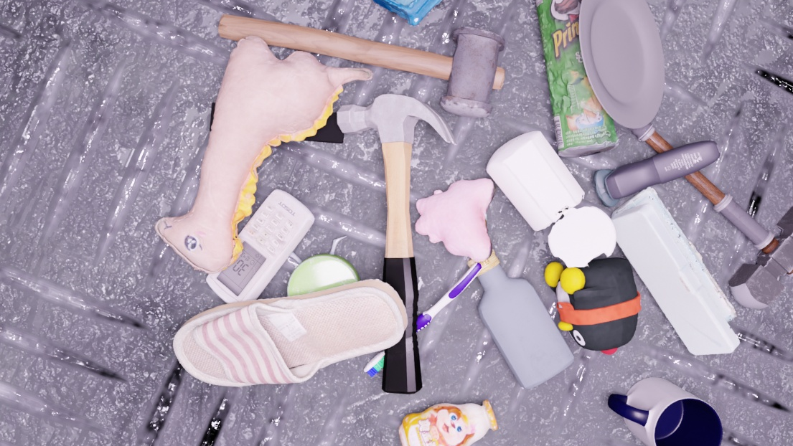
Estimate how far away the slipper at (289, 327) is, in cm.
69.9
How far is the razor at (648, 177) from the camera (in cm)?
76.2
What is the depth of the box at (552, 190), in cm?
73.9
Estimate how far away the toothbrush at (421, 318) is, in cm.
75.6
